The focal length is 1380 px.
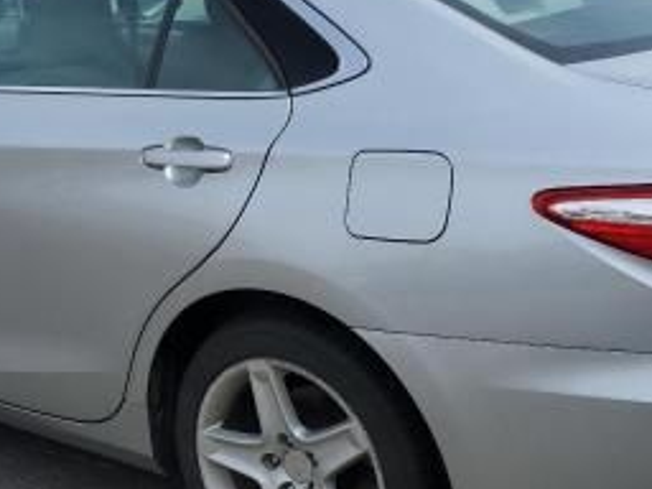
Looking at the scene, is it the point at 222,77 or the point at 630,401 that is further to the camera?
the point at 222,77

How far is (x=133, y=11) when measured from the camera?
10.5ft

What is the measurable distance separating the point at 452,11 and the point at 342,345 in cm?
70

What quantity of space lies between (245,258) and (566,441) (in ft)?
2.44

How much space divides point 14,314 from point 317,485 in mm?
918

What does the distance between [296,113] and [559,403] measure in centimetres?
80

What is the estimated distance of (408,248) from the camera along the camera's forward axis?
2.57 metres

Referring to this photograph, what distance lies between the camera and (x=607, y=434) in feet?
8.01

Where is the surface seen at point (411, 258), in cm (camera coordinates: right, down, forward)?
(16, 3, 257)

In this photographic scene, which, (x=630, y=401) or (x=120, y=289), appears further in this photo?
(x=120, y=289)

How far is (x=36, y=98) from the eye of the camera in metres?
3.28

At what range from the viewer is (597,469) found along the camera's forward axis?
8.12ft

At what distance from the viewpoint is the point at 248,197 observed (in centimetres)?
280

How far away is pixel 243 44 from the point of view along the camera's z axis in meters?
2.96

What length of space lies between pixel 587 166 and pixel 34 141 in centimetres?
140

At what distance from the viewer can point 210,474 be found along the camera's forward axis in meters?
3.10

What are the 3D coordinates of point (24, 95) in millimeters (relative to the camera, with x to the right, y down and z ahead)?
(-732, -361, 3317)

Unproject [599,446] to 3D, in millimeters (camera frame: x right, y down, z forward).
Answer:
(485, 360, 2456)

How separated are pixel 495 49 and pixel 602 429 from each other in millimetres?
748

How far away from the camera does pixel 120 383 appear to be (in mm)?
3166
